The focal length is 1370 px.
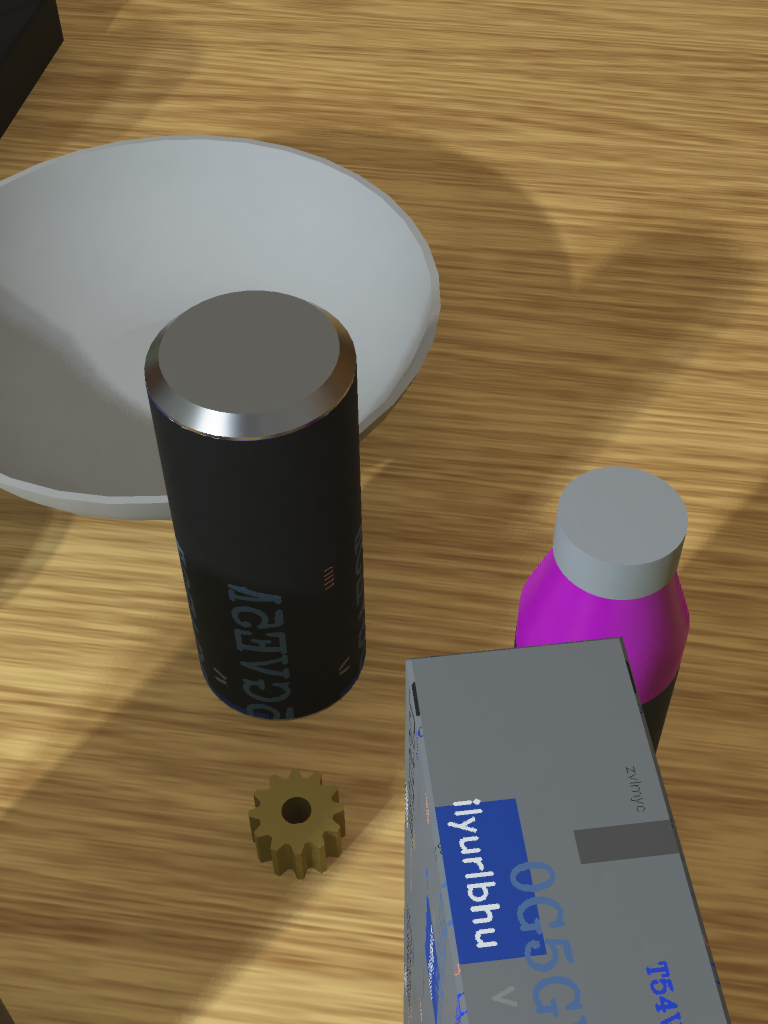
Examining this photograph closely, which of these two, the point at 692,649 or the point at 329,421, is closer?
the point at 329,421

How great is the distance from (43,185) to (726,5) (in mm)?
376

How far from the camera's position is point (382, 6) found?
704 mm

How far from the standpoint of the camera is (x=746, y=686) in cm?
43.2

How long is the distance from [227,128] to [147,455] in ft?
0.694

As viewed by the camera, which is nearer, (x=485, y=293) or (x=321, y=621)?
(x=321, y=621)

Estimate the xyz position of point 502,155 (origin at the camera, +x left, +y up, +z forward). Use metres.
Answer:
(-0.054, 0.161, 0.619)

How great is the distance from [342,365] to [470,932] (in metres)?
0.180

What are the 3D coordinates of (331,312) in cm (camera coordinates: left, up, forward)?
(2.0, 7.7, 53.0)

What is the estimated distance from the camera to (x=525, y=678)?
211 mm

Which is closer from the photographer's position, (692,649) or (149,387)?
(149,387)

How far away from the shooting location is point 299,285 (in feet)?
1.774

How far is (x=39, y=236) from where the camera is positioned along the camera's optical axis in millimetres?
536

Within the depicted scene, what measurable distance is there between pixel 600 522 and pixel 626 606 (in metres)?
0.021

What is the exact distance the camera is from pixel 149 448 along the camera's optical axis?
1.628ft

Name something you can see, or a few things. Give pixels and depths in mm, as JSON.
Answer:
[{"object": "bowl", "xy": [165, 255], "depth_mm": 551}, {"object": "gear", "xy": [292, 836], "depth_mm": 383}]

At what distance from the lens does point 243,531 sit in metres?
0.352

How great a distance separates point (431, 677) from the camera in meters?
0.211
